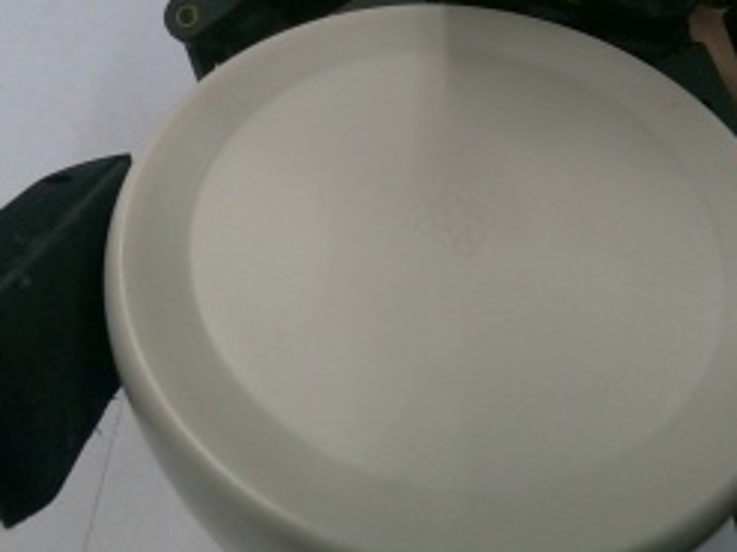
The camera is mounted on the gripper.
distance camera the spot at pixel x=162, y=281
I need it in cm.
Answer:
7.3 cm
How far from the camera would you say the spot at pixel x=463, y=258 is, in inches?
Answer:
3.0 in
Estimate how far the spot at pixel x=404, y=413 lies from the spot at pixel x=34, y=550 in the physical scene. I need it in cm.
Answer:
18.1 cm
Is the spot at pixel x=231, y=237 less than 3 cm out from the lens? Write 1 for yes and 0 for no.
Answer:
0
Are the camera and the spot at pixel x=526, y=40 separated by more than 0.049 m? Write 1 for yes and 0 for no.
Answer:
1
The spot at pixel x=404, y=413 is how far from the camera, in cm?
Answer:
6.6 cm
